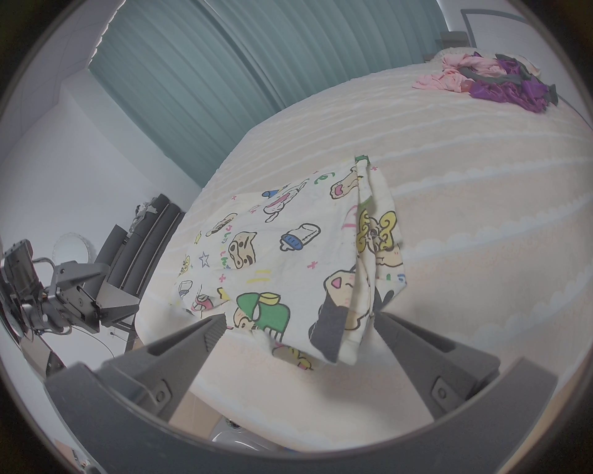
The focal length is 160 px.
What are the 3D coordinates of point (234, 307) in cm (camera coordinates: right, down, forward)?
(-6.2, 7.0, 14.8)

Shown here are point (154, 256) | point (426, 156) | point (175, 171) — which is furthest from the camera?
point (175, 171)

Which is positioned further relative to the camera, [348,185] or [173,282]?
[173,282]

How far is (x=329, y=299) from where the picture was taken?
91mm

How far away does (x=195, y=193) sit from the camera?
202.3cm

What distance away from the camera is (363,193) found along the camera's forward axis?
11.9cm

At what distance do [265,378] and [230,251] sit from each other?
12.7cm

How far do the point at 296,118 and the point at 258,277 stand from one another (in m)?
0.708

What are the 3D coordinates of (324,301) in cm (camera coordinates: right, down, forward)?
(1.7, 3.8, 9.1)

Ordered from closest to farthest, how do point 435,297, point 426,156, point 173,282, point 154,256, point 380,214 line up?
1. point 435,297
2. point 380,214
3. point 426,156
4. point 173,282
5. point 154,256

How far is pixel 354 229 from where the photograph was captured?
0.346 feet

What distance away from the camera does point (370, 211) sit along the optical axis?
132 mm

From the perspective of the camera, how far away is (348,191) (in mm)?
127

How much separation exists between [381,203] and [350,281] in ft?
0.262

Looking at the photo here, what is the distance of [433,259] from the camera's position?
0.335 ft

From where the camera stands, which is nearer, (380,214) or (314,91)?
(380,214)

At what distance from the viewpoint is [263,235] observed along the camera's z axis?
14.7 centimetres

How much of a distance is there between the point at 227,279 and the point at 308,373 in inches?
3.90

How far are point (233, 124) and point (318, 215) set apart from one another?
1829 mm

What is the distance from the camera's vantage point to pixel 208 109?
123.0 centimetres

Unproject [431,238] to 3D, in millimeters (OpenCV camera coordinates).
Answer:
(115, 1, 112)

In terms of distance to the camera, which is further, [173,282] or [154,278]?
[154,278]

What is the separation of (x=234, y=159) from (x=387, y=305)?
0.782 m
